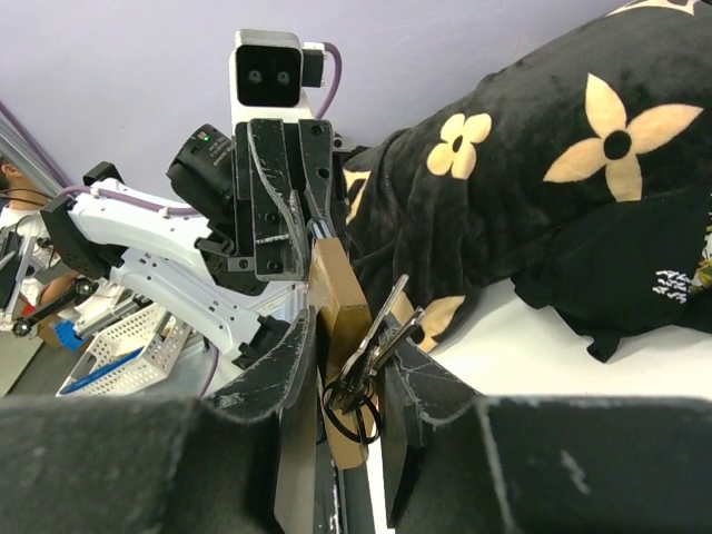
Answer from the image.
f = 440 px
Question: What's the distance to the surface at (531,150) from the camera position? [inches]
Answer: That's 21.2 inches.

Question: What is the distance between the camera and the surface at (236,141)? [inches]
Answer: Approximately 10.6 inches.

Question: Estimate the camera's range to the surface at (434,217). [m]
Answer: It's about 0.564 metres away.

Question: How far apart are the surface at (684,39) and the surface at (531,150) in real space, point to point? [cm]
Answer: Best guess: 21.0 centimetres.

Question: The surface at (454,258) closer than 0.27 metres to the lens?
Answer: no

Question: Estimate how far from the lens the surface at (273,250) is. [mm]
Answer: Estimated at 263 millimetres.

